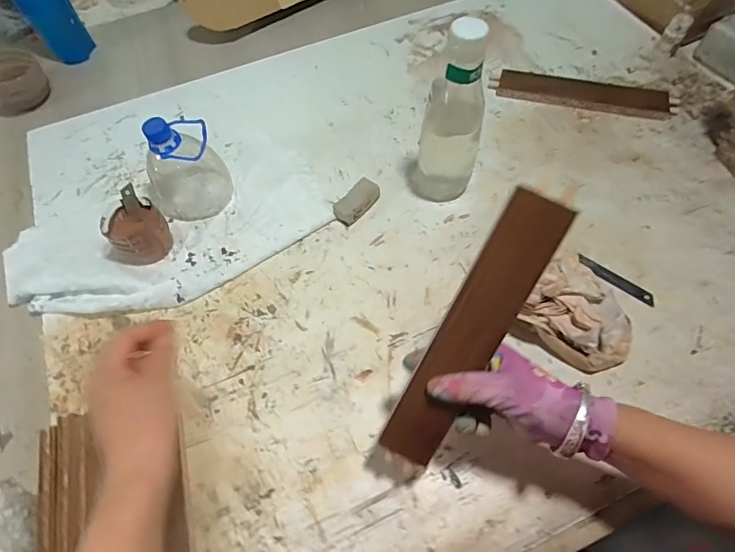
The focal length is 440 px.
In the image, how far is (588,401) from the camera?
0.35 m

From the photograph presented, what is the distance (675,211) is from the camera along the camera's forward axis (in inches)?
23.71

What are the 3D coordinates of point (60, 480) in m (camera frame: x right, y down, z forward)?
(-0.295, 0.196, 0.419)

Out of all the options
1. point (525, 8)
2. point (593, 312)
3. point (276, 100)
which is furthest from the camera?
point (525, 8)

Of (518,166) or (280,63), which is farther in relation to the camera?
(280,63)

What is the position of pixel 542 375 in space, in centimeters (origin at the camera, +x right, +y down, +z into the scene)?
(14.5, 8.2, 36.1)

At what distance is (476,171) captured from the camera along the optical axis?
0.65 m

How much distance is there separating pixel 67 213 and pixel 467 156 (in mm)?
577

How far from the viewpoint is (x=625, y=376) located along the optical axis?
0.49 m

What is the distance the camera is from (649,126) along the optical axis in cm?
67.6

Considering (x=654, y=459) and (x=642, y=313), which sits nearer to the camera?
(x=654, y=459)

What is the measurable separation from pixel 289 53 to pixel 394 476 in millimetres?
720

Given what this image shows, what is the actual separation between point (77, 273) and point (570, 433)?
0.60 m

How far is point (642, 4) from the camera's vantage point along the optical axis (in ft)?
2.64

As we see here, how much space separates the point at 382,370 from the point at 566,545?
24.4 centimetres

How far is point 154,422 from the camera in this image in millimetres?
315

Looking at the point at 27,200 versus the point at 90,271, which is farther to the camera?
the point at 27,200

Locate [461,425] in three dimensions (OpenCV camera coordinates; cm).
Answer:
(8.2, 13.1, 38.3)

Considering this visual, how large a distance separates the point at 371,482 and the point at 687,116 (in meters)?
0.71

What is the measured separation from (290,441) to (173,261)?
29.1 centimetres

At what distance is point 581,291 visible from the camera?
1.547 feet

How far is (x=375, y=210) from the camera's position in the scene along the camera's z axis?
24.52 inches

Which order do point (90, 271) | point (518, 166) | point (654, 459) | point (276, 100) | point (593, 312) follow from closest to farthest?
point (654, 459)
point (593, 312)
point (90, 271)
point (518, 166)
point (276, 100)
